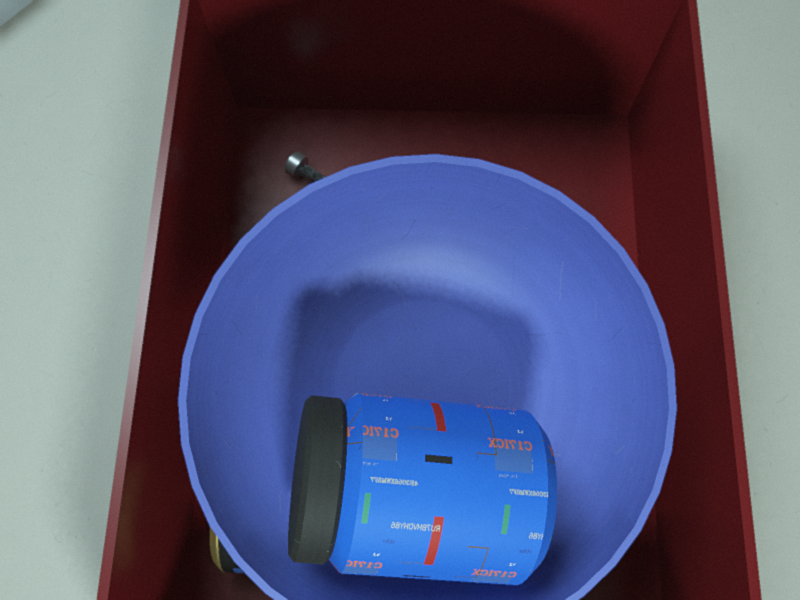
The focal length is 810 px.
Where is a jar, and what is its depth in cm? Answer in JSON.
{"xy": [421, 489], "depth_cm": 29.0}
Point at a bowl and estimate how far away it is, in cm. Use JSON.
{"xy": [434, 326], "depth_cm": 36.6}
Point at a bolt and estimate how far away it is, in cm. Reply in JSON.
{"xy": [301, 168], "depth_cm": 49.8}
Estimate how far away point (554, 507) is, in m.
0.30
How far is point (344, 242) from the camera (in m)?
0.35
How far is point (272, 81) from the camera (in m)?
0.49
